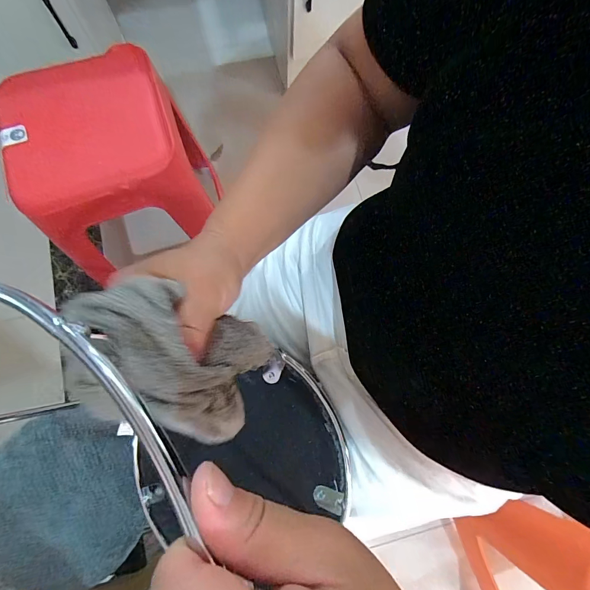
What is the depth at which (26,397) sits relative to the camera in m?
0.923

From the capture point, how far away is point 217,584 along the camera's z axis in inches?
3.77

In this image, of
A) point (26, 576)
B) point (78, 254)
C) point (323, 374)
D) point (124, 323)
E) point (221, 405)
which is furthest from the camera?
point (78, 254)

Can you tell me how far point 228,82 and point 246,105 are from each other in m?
0.149

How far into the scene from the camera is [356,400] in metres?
0.396

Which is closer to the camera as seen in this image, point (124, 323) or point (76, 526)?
point (124, 323)

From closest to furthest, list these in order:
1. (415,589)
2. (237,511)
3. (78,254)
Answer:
(237,511)
(78,254)
(415,589)

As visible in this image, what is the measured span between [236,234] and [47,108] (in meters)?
0.615

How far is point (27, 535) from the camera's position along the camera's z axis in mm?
558

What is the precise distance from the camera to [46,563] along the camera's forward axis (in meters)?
0.549

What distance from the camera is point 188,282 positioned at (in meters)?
0.215

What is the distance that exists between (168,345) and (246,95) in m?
1.486

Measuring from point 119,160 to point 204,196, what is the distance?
6.50 inches

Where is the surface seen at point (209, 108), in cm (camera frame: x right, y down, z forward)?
(-34.9, -76.5, 142.1)

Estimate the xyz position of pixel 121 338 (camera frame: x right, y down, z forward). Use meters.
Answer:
(-0.082, 0.021, 0.163)

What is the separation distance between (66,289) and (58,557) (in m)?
0.698

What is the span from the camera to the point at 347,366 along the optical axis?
40.4 cm

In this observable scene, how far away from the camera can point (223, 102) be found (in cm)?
141.1

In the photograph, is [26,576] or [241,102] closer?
[26,576]

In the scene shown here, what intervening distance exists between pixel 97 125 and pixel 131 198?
151 mm

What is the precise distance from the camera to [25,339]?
3.112ft

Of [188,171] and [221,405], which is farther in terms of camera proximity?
[188,171]

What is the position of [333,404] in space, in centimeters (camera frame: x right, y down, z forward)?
(4.5, 12.5, 39.7)
